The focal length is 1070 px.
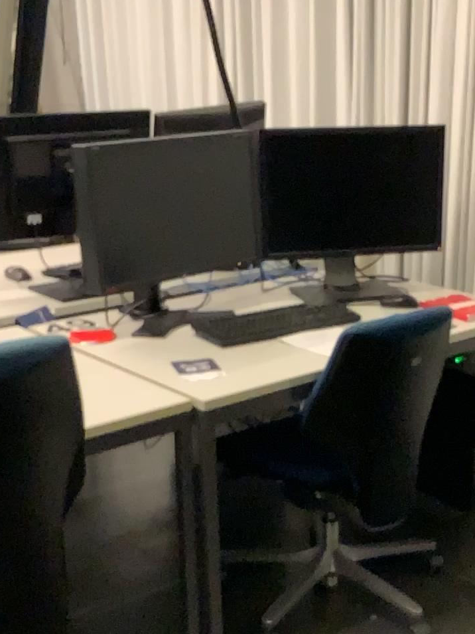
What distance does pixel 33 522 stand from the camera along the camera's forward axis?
5.85 ft

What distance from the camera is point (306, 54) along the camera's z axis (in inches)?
156

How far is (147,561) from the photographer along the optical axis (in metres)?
3.17

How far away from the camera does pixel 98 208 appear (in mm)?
2752

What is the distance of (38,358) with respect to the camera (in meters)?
1.77

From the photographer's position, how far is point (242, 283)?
10.6 feet

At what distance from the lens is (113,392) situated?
236cm

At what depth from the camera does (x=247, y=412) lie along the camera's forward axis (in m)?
2.55

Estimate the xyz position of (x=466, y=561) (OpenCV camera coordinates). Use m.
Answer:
(0.67, 0.72, 3.06)

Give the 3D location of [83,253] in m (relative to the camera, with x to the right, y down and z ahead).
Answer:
(-0.39, -0.16, 2.81)

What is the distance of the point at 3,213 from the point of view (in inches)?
125
